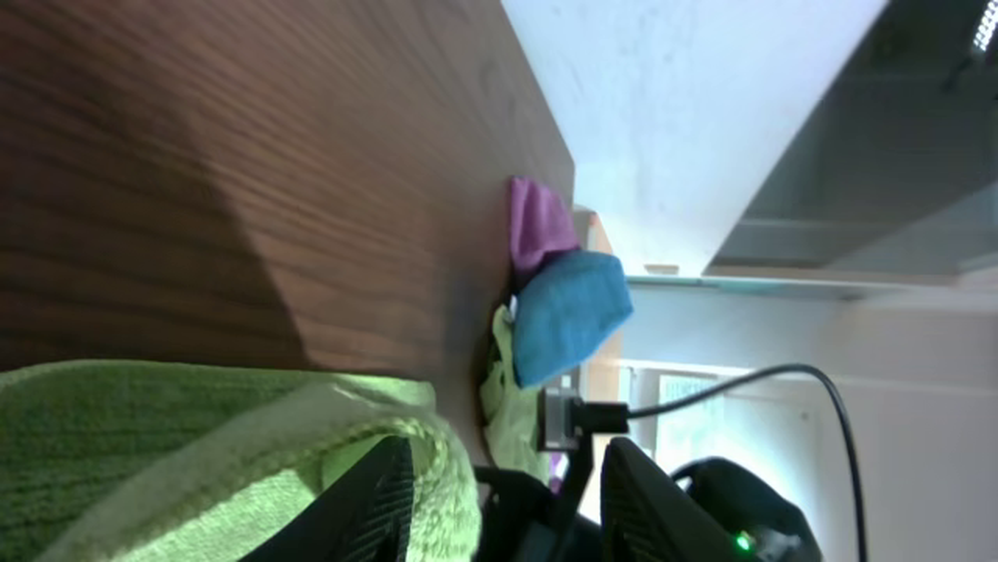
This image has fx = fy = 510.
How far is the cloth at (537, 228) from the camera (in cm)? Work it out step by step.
Actual size ≈ 7.5 cm
Edges: (510, 233), (572, 223)
Size in pixels = sqrt((572 - 510)^2 + (233 - 223)^2) = 63 px
Distance from the camera = focal length * actual size / size in pixels = 510 * 7.5 / 63 = 60.7 cm
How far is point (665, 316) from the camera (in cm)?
351.4
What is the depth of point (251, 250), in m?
0.201
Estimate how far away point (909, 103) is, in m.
1.242
